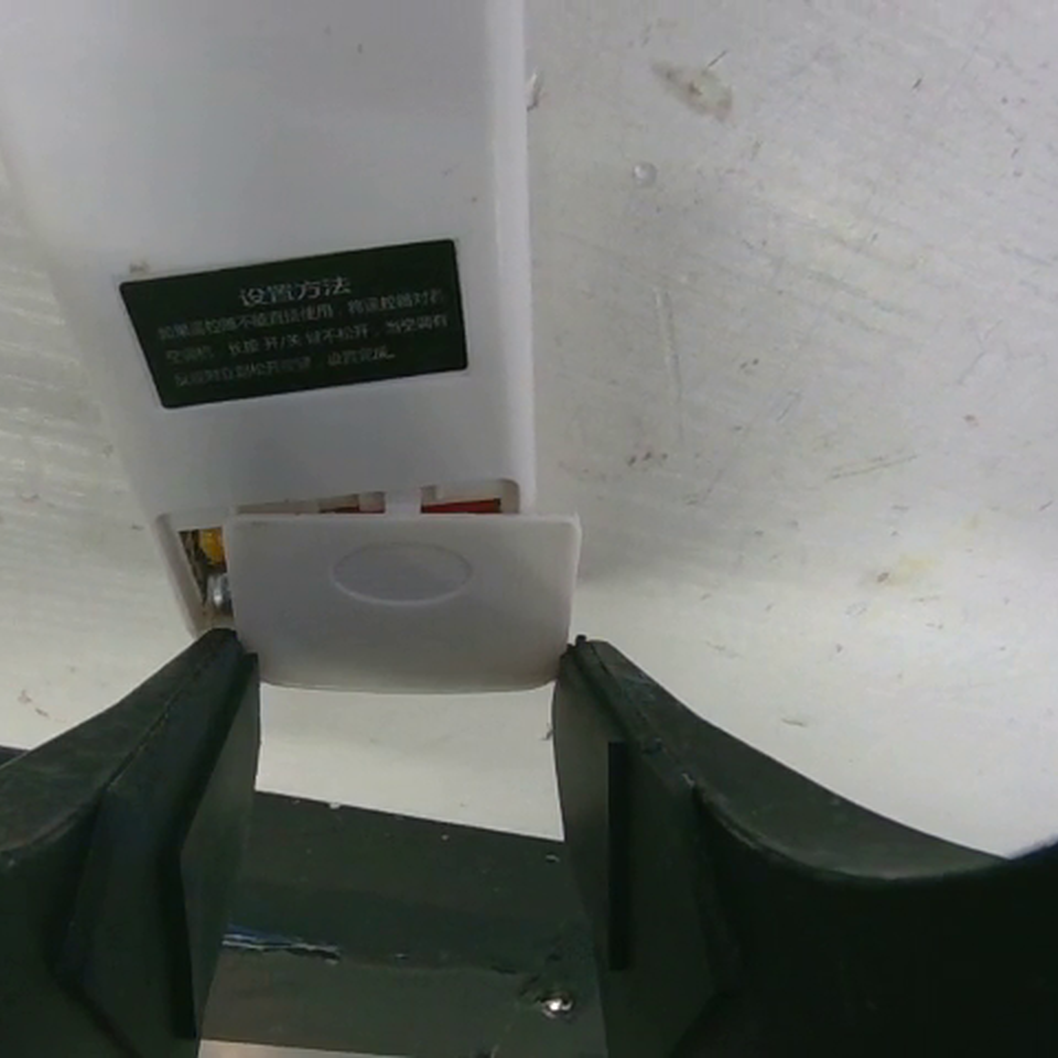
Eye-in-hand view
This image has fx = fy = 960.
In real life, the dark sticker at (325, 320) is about 4cm long.
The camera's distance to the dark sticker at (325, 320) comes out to 11cm.
